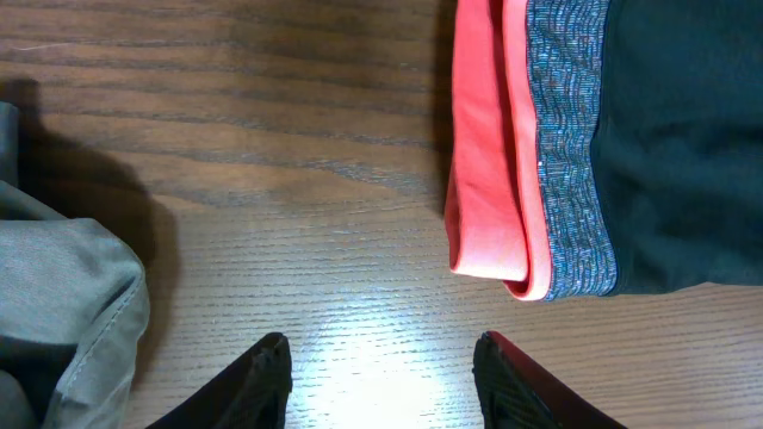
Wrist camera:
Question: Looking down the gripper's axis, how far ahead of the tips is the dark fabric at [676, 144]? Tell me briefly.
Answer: Something like 4.6 inches.

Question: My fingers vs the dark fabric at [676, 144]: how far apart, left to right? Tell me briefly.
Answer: About 5.7 inches to the right.

